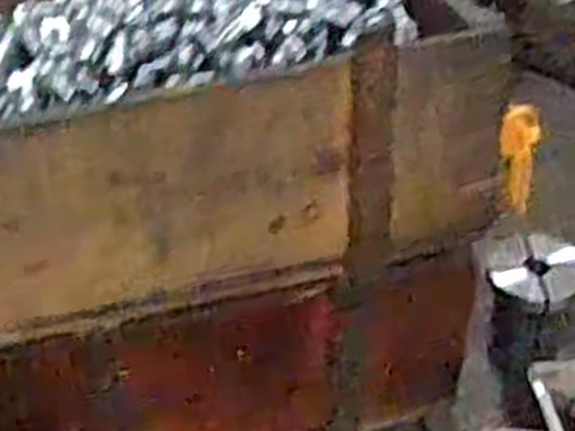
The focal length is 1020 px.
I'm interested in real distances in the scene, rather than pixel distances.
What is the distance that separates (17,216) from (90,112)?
0.234 feet

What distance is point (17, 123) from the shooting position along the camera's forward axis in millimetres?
559

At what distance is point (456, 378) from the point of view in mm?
775

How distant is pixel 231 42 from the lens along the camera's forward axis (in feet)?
1.953

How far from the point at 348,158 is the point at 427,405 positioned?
0.242m

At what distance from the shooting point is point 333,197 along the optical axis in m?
0.627

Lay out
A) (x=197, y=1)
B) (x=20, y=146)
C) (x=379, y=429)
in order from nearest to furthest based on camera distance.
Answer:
(x=20, y=146)
(x=197, y=1)
(x=379, y=429)

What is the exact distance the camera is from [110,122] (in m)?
0.564

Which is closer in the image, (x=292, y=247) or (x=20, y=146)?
(x=20, y=146)

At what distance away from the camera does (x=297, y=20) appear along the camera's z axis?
63.4cm

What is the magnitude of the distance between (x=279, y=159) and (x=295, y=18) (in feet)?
0.326

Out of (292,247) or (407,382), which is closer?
(292,247)

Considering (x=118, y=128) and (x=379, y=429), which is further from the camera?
(x=379, y=429)

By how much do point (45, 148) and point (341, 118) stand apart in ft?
0.556

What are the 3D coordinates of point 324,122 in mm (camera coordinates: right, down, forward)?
(21, -54, 589)

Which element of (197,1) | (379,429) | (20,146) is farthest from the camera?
(379,429)

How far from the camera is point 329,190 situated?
625mm

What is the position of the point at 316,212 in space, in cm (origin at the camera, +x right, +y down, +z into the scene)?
(1.8, -0.2, 63.3)

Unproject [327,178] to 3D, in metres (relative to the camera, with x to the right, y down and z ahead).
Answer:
(0.024, -0.023, 0.620)

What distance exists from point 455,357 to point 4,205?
14.64 inches

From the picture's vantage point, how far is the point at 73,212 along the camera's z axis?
57.2 centimetres

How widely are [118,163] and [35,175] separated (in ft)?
0.152

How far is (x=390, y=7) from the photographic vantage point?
675mm
